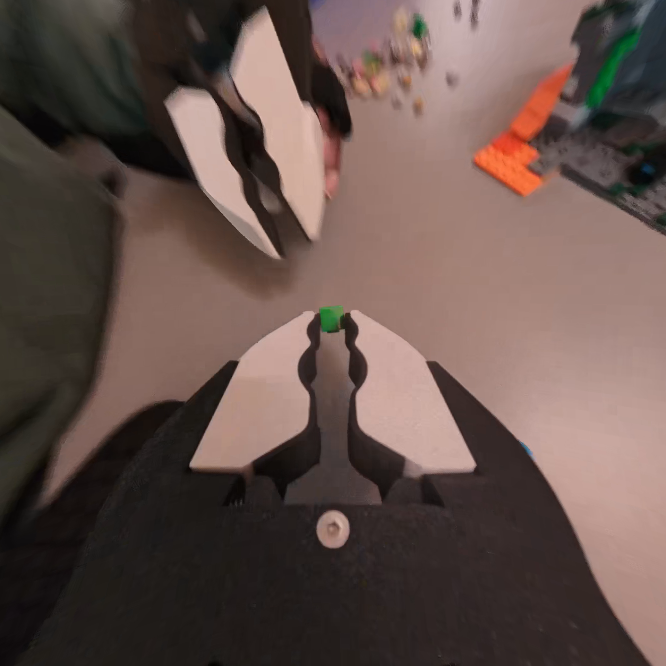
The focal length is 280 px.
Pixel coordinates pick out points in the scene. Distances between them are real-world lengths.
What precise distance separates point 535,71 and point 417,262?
0.654ft

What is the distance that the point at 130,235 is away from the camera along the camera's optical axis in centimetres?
27.5

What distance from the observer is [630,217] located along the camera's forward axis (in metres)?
0.18

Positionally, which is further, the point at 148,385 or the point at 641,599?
the point at 148,385

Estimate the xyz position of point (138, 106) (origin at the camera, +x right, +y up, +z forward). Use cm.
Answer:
(-17.8, 20.8, 25.6)

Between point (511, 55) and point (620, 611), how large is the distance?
0.38 meters

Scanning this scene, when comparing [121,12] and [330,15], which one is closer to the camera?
[121,12]

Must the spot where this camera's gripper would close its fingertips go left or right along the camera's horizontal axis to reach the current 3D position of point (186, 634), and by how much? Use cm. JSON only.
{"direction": "left", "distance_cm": 2.0}

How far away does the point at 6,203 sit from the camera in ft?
0.66

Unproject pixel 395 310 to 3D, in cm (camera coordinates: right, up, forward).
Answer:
(4.3, 1.5, 19.2)

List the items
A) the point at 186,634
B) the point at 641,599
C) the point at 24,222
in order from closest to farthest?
the point at 186,634 → the point at 641,599 → the point at 24,222

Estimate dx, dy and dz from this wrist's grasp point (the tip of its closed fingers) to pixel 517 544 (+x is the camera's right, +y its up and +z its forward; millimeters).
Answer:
(33, -47, -93)

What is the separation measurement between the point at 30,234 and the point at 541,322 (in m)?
0.36

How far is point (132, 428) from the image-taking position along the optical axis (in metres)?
0.19

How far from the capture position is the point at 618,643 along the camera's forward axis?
41 millimetres

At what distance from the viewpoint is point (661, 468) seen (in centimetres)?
13.6

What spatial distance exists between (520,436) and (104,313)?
0.33 m

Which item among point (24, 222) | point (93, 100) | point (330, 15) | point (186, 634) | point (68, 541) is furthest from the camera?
point (330, 15)

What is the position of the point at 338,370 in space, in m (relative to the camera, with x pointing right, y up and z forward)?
(0.003, -0.025, 0.188)

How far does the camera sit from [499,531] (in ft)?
0.17

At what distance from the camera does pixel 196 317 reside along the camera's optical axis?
227 mm

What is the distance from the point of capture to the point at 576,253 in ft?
0.58

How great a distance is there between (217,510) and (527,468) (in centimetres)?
6.7

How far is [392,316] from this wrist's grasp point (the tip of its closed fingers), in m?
0.06

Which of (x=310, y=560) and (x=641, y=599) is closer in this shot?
(x=310, y=560)

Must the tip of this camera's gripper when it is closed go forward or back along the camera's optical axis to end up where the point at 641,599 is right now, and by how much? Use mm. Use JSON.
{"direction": "back", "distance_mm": 22}

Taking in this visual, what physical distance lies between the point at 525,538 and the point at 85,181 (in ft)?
1.26
